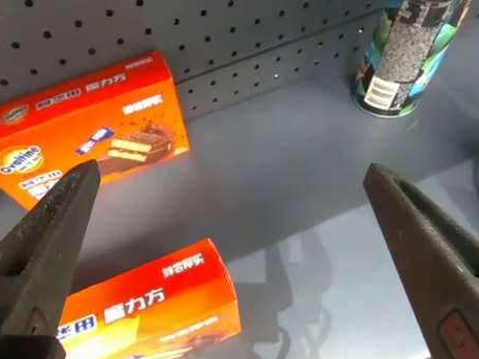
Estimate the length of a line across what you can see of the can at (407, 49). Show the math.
Real size ≈ 6.4 cm
Endpoints: (374, 32), (437, 66)
Apparent size = √((437 - 374)² + (66 - 32)²) = 72 px
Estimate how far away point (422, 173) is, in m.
0.318
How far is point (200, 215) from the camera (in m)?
0.317
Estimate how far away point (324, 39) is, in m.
0.361
